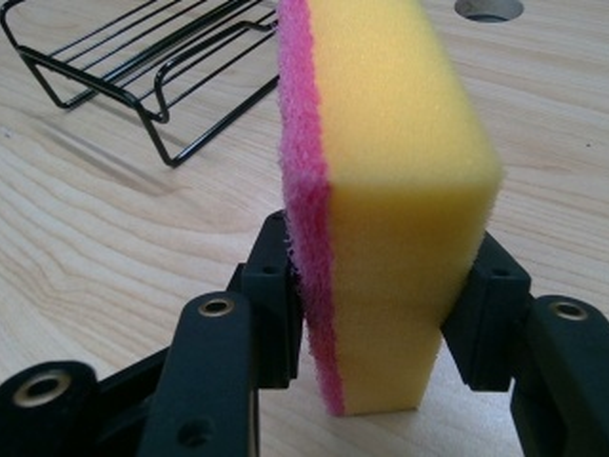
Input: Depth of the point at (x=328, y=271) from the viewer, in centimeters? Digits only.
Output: 6.9
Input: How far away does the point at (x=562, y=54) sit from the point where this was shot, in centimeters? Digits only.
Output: 24.9
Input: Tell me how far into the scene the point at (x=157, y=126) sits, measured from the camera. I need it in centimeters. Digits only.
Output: 25.5
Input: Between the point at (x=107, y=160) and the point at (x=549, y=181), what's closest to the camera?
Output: point at (x=549, y=181)
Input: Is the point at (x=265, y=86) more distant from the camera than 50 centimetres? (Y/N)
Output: N
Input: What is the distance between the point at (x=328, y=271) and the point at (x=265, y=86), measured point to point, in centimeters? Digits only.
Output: 21.6
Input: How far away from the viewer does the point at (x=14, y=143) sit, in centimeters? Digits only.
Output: 26.4
